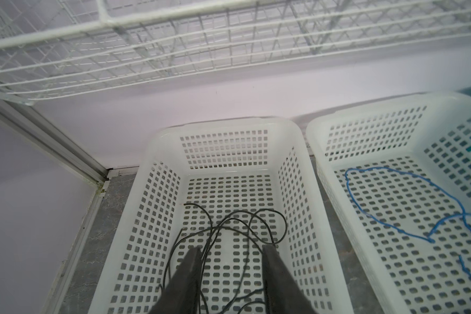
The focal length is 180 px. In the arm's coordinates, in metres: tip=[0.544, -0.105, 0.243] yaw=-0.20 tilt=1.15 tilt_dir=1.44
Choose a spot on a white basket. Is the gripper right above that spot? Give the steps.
White basket: pixel (409, 133)
Where the gripper would land: (247, 292)
Gap right in the image ≈ 0.317 m
Gap up in the image ≈ 0.215 m
Image right, in the arm's axes = (cos(yaw), sin(yaw)) = (cos(-0.20), sin(-0.20)) = (0.980, -0.199)
Image up, in the arm's axes = (-sin(yaw), cos(yaw)) = (0.199, 0.980)
Move = gap right × image right + gap up × image up = 0.317 × (0.980, -0.199) + 0.215 × (0.199, 0.980) = (0.353, 0.148) m
Goal = tip + move = (0.544, -0.105) + (0.353, 0.148) = (0.897, 0.043) m
Distance to move = √(0.353² + 0.148²) = 0.383 m
Lined up (within 0.02 m)? 0.383 ≥ 0.02, so no
